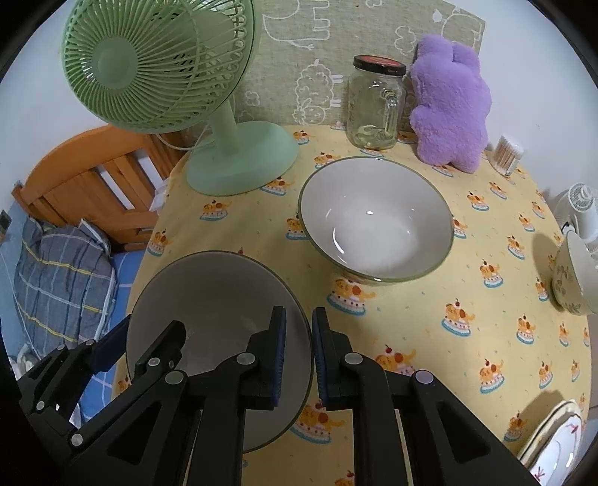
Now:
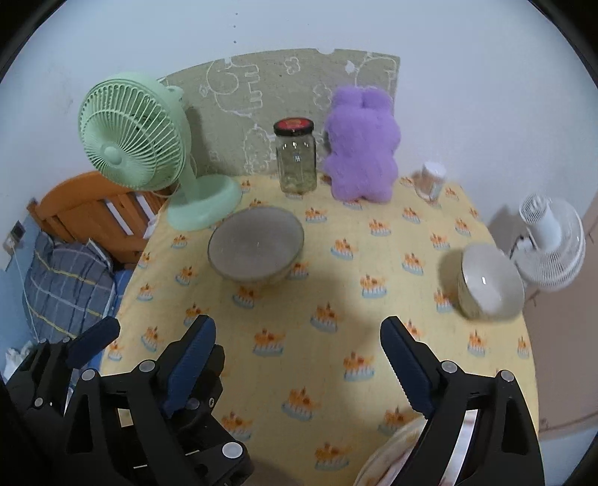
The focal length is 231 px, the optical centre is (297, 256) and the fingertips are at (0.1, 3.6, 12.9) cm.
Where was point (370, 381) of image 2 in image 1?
[500, 389]
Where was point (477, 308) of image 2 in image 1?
[581, 302]
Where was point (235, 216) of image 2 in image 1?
[325, 167]
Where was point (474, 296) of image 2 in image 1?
[581, 289]
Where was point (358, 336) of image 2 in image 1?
[489, 338]
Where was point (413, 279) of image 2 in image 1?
[519, 266]
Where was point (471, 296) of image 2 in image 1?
[579, 289]
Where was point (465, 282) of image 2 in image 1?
[575, 274]
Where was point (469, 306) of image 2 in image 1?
[570, 298]
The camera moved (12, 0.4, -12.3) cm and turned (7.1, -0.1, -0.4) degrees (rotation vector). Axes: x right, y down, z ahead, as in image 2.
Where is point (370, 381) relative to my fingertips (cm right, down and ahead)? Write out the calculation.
Match in image 1: (500, 389)
Lens distortion: too large to triangulate
Depth ~ 23.8 cm
Right of the camera ~ 8.8 cm
Down from the camera ~ 15.0 cm
Offset = (right, down, depth) - fingertips = (8.8, 15.0, 23.8) - (0.1, 3.6, 12.9) = (8.7, 11.4, 10.9) cm
Would closing now pinch that exact spot? no
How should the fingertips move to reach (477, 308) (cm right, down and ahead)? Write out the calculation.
Match in image 1: (581, 302)
Lens distortion: too large to triangulate
Depth ~ 21.4 cm
Right of the camera ~ 22.2 cm
Down from the camera ~ 6.5 cm
Offset = (right, down, depth) - fingertips = (22.2, 6.5, 21.4) - (0.1, 3.6, 12.9) = (22.1, 2.9, 8.5) cm
Would closing now pinch that exact spot? no
